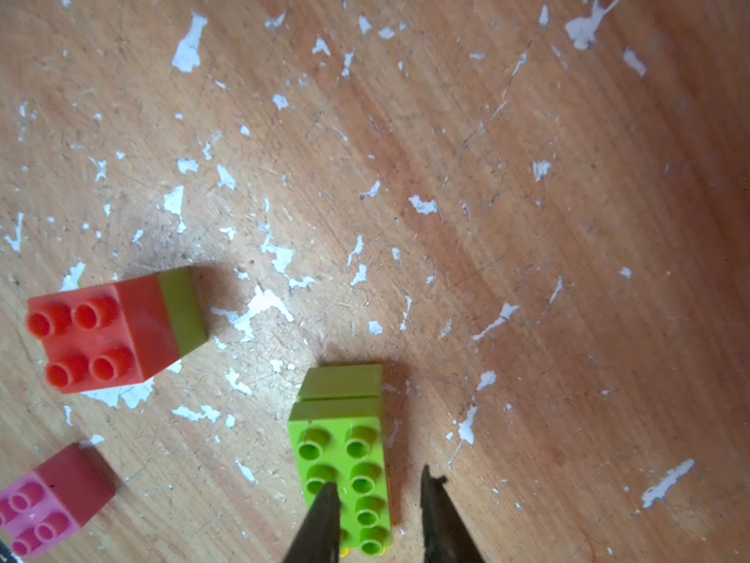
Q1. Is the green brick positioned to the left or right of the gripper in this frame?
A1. Left

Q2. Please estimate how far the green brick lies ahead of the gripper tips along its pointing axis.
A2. 1in

